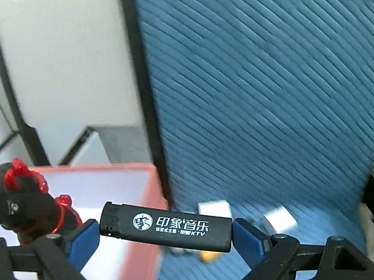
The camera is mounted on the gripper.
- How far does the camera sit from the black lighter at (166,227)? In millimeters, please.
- 135mm
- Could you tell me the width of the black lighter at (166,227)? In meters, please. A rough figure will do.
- 0.02m
